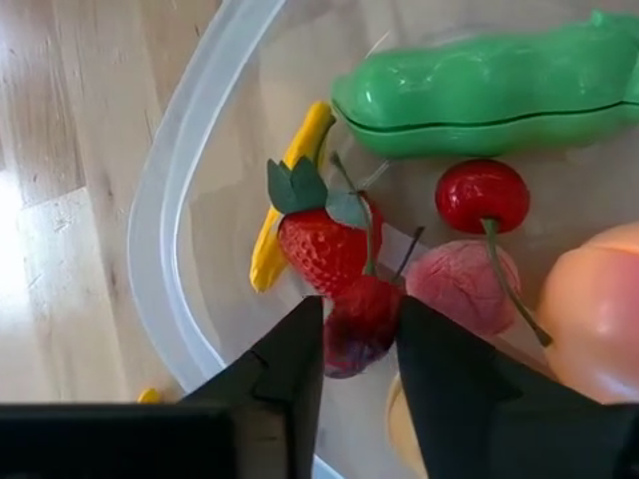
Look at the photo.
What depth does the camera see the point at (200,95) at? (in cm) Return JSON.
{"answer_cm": 16.7}
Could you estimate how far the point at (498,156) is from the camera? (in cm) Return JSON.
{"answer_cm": 12.8}
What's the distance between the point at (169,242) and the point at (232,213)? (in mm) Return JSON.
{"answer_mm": 30}
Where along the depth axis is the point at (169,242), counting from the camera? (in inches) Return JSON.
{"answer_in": 6.8}
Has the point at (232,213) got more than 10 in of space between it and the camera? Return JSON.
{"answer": false}
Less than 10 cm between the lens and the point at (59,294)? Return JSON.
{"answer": false}
